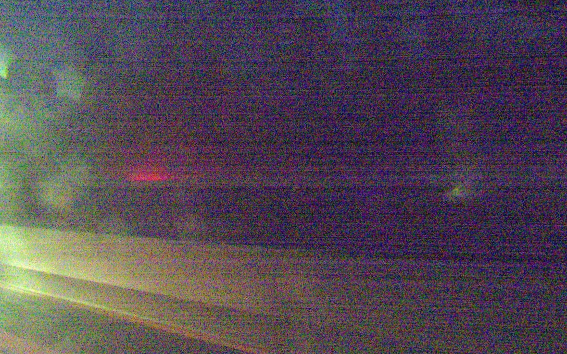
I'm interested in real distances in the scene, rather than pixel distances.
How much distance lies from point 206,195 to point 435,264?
3.74 meters

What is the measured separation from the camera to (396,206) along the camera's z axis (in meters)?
5.21

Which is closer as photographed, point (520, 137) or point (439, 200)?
point (439, 200)

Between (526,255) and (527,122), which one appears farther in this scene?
(527,122)

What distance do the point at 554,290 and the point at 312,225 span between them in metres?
2.36

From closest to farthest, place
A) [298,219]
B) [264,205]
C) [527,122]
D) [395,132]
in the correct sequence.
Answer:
[298,219], [264,205], [527,122], [395,132]

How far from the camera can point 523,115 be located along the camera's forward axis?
3132 centimetres

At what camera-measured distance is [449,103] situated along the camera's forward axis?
24.2 meters

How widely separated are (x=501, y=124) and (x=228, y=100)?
2061 centimetres

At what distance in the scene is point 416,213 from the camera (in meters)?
4.93

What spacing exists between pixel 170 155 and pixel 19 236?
41954 millimetres

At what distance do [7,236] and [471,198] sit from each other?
6.58 metres

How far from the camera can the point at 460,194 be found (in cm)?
512

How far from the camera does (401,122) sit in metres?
35.3

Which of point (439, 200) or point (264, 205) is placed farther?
point (264, 205)

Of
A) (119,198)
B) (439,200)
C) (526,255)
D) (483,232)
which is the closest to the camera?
(526,255)

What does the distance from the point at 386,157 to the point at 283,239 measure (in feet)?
99.8

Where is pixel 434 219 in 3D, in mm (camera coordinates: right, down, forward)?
(1395, 395, 4790)

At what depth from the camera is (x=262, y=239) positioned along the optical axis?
485 centimetres

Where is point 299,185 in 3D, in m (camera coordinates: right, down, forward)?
(0.19, 0.11, 6.36)

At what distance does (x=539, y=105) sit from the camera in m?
37.6

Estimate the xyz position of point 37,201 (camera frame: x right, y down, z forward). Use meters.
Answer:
(-4.85, 0.46, 8.87)

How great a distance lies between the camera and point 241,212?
20.0ft
